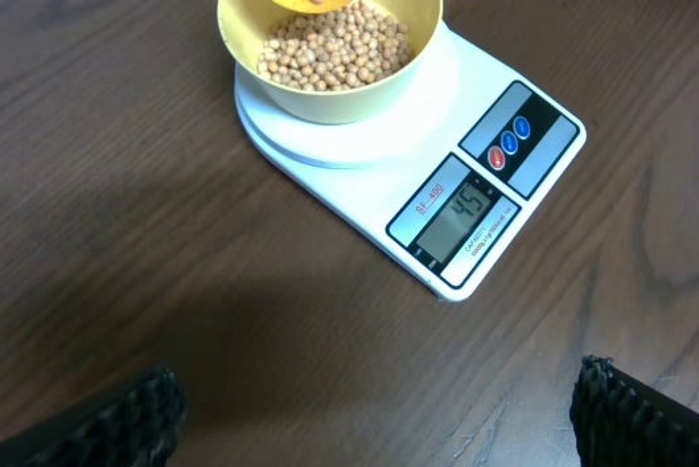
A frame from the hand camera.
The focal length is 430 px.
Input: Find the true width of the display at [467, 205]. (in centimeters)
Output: I'd say 2.0 centimeters.
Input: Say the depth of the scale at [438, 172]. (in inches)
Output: Maybe 10.2 inches.
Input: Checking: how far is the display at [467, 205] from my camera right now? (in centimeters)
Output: About 25.6 centimeters.
